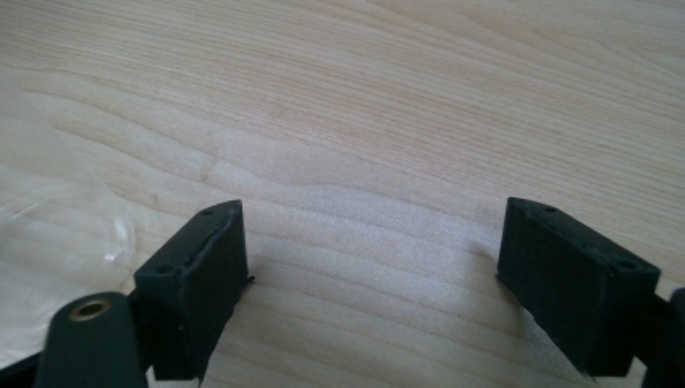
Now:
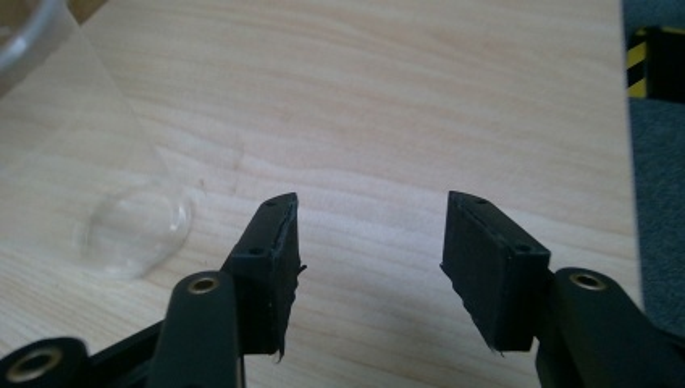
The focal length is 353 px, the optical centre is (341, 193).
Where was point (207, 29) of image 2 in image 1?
out of view
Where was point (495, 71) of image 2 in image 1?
[551, 65]
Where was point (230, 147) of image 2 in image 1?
[198, 150]
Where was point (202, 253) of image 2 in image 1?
hidden
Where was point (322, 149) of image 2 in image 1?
[325, 158]
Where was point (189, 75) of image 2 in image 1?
[151, 50]
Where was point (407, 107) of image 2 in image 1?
[440, 105]
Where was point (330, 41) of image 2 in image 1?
[338, 16]
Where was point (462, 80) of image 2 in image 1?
[510, 73]
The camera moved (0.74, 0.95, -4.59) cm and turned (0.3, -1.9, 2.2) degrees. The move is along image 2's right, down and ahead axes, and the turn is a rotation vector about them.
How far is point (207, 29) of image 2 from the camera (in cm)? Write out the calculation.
Match in image 1: out of view, so can't triangulate
Depth by eye: about 22.2 cm
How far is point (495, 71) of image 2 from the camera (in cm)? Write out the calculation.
Match in image 1: (551, 65)
Lens distortion: small
Corrected for the turn = (551, 65) rotated by (-0.3, 1.9, -2.2) degrees = (562, 56)
Disparity in x = 562 - 495 = 67 px
Pixels from centre = 562 - 341 = 221 px
Depth = (focal length * move right - pixels from centre * move ahead) / disparity = (353 * 0.74 - 221 * (-4.59)) / 67 = (261.22 - (-1014.39)) / 67 = 1275.61 / 67 = 19.0 cm
